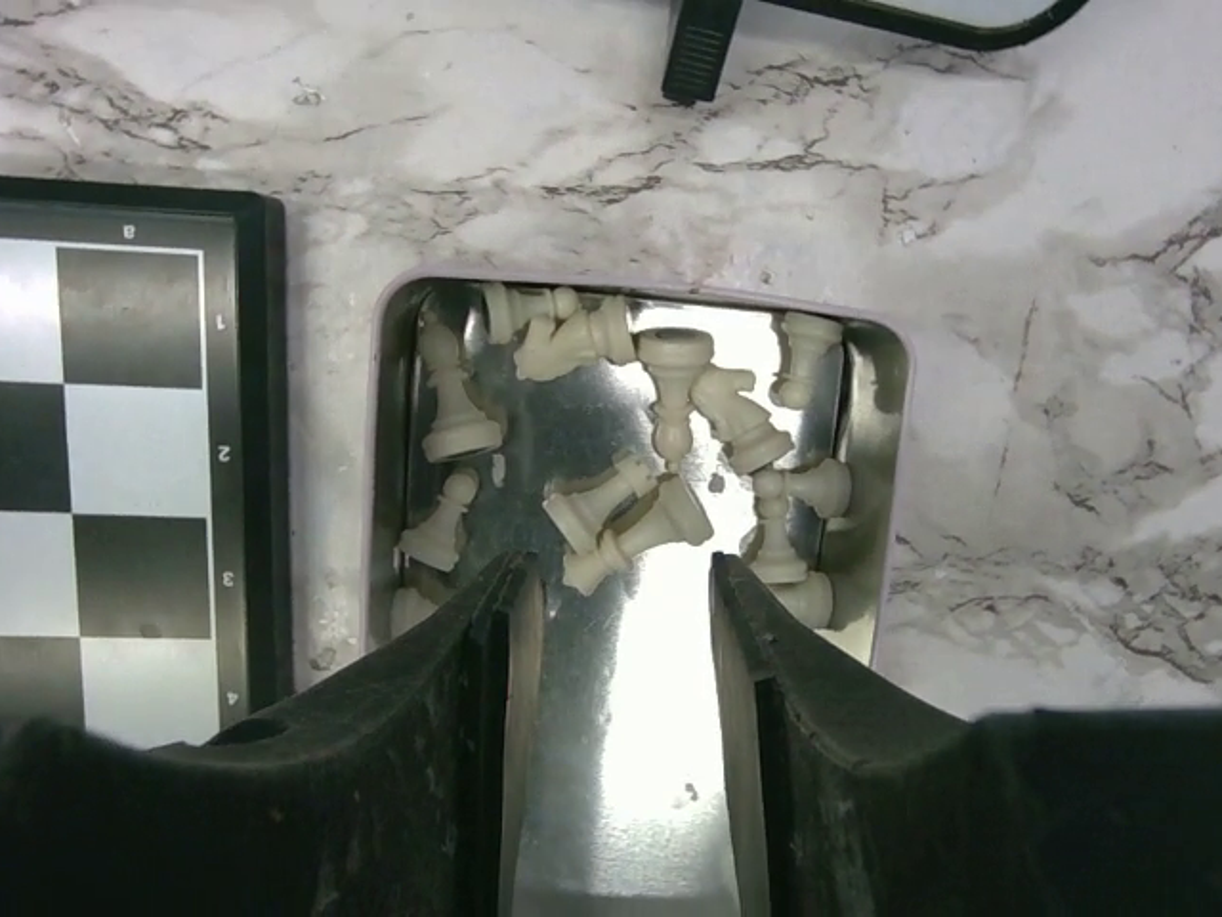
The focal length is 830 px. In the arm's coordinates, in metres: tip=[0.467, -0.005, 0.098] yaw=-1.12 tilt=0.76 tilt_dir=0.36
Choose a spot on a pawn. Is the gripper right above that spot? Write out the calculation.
Pawn: pixel (673, 524)
Spot straight below the gripper: (610, 506)
Offset right in the picture ≈ 0.017 m
Offset up in the picture ≈ -0.006 m
Picture right, in the arm's axes = (cos(yaw), sin(yaw)) = (cos(-1.12), sin(-1.12)) = (0.436, -0.900)
Picture up, in the arm's axes = (-sin(yaw), cos(yaw)) = (0.900, 0.436)
Move = offset right × picture right + offset up × picture up = 0.017 × (0.436, -0.900) + (-0.006) × (0.900, 0.436) = (0.002, -0.018) m
Target = tip + move = (0.467, -0.005) + (0.002, -0.018) = (0.469, -0.023) m
Distance to move = √(0.002² + (-0.018)²) = 0.018 m
Lined up (within 0.02 m)? 0.018 < 0.02, so yes
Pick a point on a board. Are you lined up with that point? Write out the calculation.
Board: pixel (65, 363)
Spot straight below the gripper: (610, 506)
Offset right in the picture ≈ -0.128 m
Offset up in the picture ≈ 0.039 m
Picture right, in the arm's axes = (cos(yaw), sin(yaw)) = (cos(-1.12), sin(-1.12)) = (0.436, -0.900)
Picture up, in the arm's axes = (-sin(yaw), cos(yaw)) = (0.900, 0.436)
Move = offset right × picture right + offset up × picture up = -0.128 × (0.436, -0.900) + 0.039 × (0.900, 0.436) = (-0.021, 0.132) m
Target = tip + move = (0.467, -0.005) + (-0.021, 0.132) = (0.446, 0.127) m
Distance to move = √((-0.021)² + 0.132²) = 0.134 m
Lined up (within 0.02 m)? 0.134 ≥ 0.02, so no
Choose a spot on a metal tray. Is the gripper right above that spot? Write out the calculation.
Metal tray: pixel (627, 839)
Spot straight below the gripper: (610, 506)
Offset right in the picture ≈ 0.004 m
Offset up in the picture ≈ -0.102 m
Picture right, in the arm's axes = (cos(yaw), sin(yaw)) = (cos(-1.12), sin(-1.12)) = (0.436, -0.900)
Picture up, in the arm's axes = (-sin(yaw), cos(yaw)) = (0.900, 0.436)
Move = offset right × picture right + offset up × picture up = 0.004 × (0.436, -0.900) + (-0.102) × (0.900, 0.436) = (-0.090, -0.048) m
Target = tip + move = (0.467, -0.005) + (-0.090, -0.048) = (0.377, -0.053) m
Distance to move = √((-0.090)² + (-0.048)²) = 0.102 m
Lined up (within 0.02 m)? 0.102 ≥ 0.02, so no
